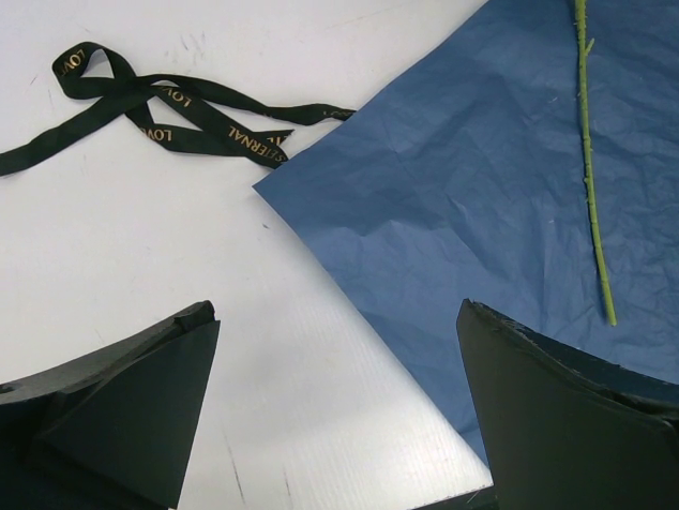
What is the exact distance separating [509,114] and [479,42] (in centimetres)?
7.6

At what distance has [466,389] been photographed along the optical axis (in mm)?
352

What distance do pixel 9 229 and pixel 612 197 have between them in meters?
0.56

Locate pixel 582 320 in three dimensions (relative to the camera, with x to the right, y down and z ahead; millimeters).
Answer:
(210, 57, 359)

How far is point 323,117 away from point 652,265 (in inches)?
12.68

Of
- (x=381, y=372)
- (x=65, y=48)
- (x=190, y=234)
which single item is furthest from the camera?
(x=65, y=48)

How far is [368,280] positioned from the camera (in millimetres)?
355

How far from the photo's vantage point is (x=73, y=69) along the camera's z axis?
41.1 cm

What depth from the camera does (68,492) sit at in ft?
0.23

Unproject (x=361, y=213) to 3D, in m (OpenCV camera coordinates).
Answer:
(0.019, -0.035, 0.362)

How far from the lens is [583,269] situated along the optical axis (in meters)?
0.36

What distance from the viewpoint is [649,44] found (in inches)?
15.34

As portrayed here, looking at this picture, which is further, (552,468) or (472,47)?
(472,47)

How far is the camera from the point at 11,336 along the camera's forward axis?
0.39m

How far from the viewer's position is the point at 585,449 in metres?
0.07

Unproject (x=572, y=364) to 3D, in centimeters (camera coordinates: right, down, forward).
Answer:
(4.9, 2.3, 8.6)

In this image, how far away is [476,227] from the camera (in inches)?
14.54

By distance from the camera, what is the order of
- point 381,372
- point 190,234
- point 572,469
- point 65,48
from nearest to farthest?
point 572,469 → point 381,372 → point 190,234 → point 65,48

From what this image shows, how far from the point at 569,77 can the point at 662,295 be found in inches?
8.36

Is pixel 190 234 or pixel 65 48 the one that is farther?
pixel 65 48

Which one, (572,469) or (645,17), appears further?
(645,17)

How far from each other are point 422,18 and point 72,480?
1.473ft

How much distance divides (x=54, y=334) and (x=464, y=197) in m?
0.40
